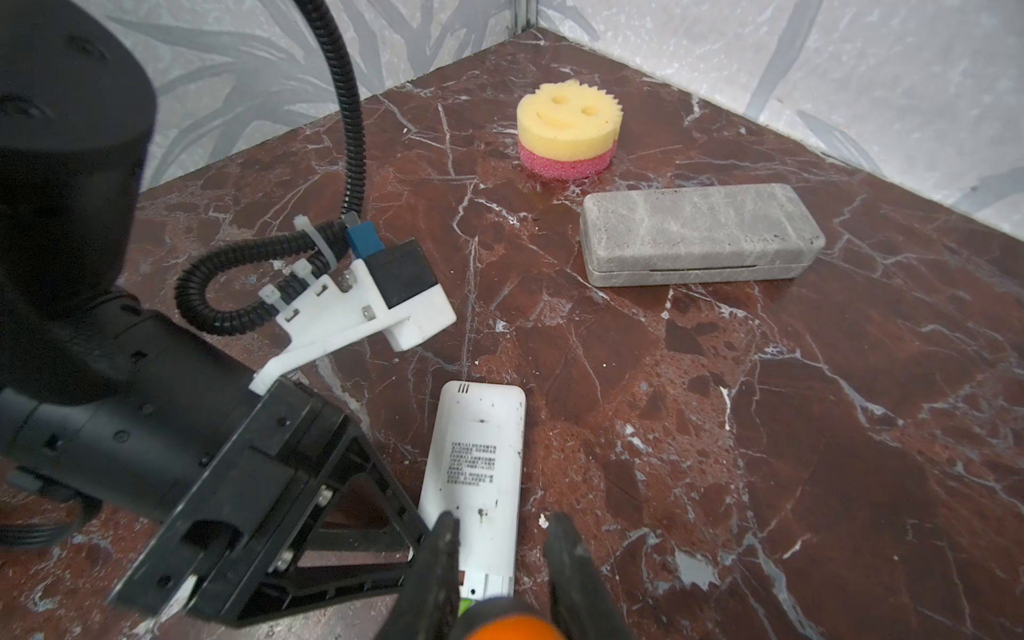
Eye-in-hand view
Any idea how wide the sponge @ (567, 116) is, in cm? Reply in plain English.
The real-world width of the sponge @ (567, 116) is close to 9.3cm.
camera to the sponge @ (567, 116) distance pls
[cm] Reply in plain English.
The distance between the lens and the sponge @ (567, 116) is 34.1cm.
